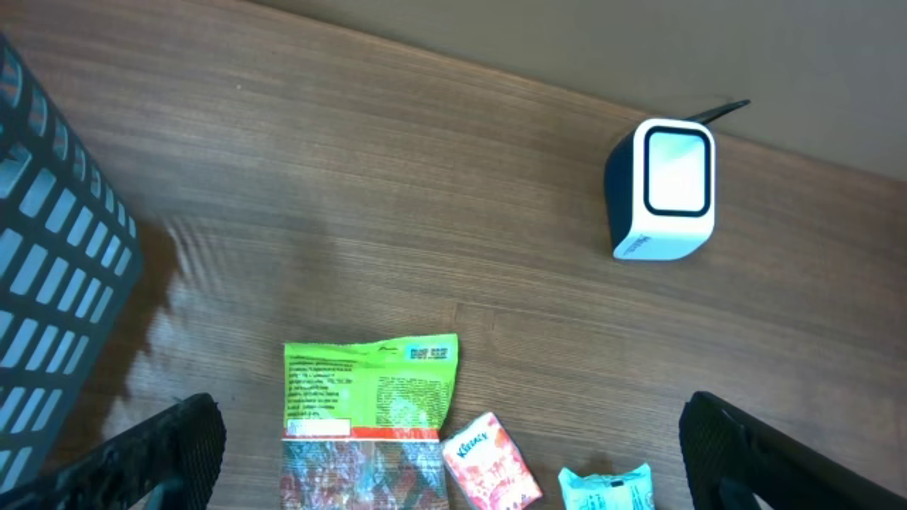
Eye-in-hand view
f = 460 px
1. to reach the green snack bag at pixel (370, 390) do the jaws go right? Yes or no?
no
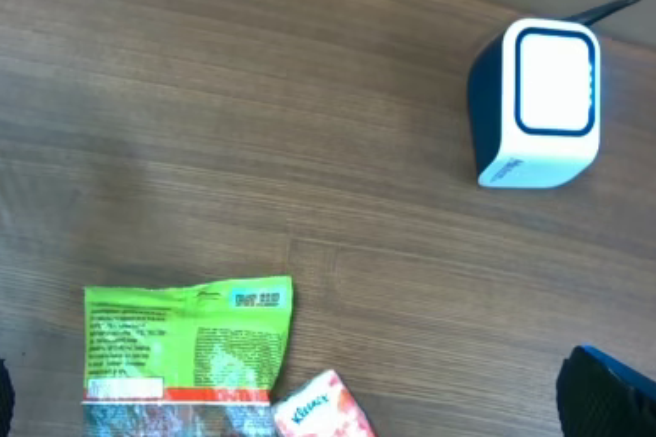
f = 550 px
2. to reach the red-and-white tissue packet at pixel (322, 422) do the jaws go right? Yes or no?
yes
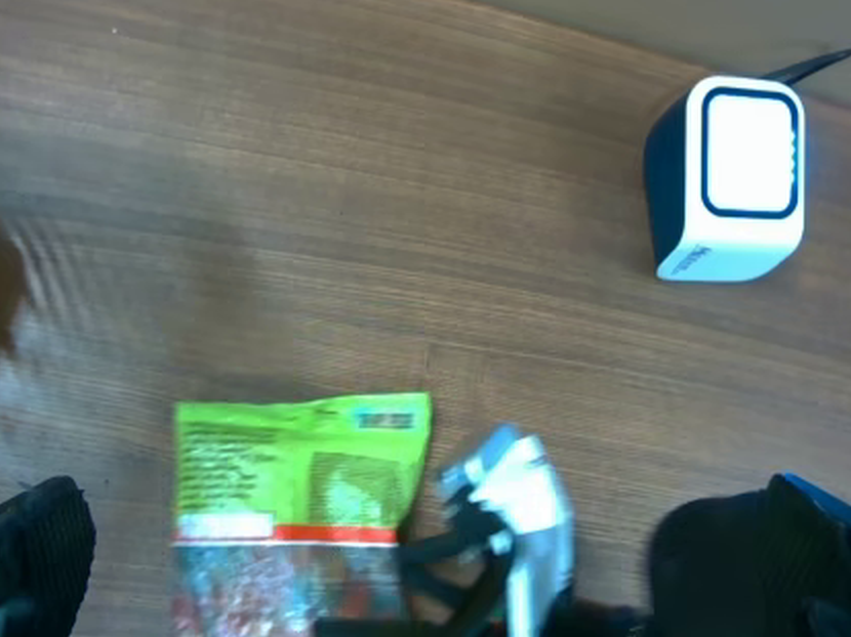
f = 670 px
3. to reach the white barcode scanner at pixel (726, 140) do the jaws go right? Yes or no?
yes
